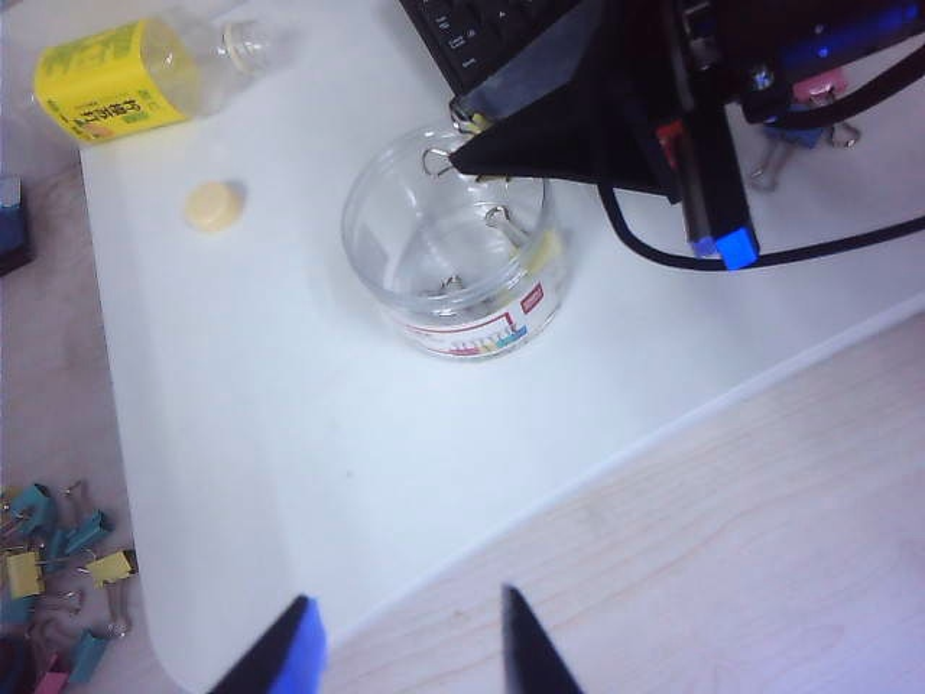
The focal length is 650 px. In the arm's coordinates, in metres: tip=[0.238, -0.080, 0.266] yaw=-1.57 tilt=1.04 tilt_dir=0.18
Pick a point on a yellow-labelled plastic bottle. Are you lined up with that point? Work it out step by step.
Yellow-labelled plastic bottle: at (165, 68)
Where the gripper would land if it went straight down: (591, 682)
Offset right in the image ≈ -0.243 m
Offset up in the image ≈ 0.353 m
Image right, in the arm's axes = (cos(yaw), sin(yaw)) = (cos(-1.57), sin(-1.57)) = (0.001, -1.000)
Image up, in the arm's axes = (-sin(yaw), cos(yaw)) = (1.000, 0.001)
Move = offset right * image right + offset up * image up = -0.243 * (0.001, -1.000) + 0.353 * (1.000, 0.001) = (0.353, 0.243) m
Target = tip + move = (0.238, -0.080) + (0.353, 0.243) = (0.591, 0.163) m
Length of the move = sqrt(0.353^2 + 0.243^2) = 0.429 m
Lined up (within 0.02 m)? 0.429 >= 0.02, so no
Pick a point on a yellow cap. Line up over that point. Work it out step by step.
Yellow cap: at (213, 208)
Where the gripper would land if it went straight down: (591, 682)
Offset right in the image ≈ -0.214 m
Offset up in the image ≈ 0.263 m
Image right, in the arm's axes = (cos(yaw), sin(yaw)) = (cos(-1.57), sin(-1.57)) = (0.001, -1.000)
Image up, in the arm's axes = (-sin(yaw), cos(yaw)) = (1.000, 0.001)
Move = offset right * image right + offset up * image up = -0.214 * (0.001, -1.000) + 0.263 * (1.000, 0.001) = (0.263, 0.214) m
Target = tip + move = (0.238, -0.080) + (0.263, 0.214) = (0.501, 0.134) m
Length of the move = sqrt(0.263^2 + 0.214^2) = 0.339 m
Lined up before the move (within 0.02 m)? 0.339 >= 0.02, so no
